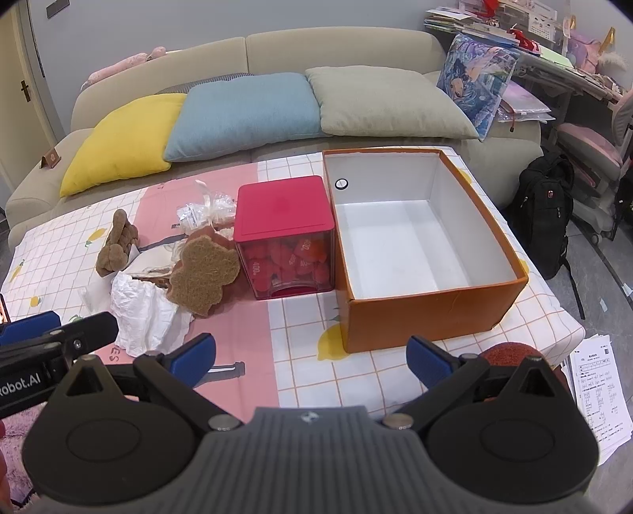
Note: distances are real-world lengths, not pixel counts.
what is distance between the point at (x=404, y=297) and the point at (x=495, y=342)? 192 mm
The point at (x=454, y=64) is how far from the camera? 762 mm
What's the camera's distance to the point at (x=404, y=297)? 272 mm
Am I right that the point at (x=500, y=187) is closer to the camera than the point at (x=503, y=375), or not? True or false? false
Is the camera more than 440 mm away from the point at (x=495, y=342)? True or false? false
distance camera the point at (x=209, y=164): 710 mm
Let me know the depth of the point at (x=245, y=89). 738 mm
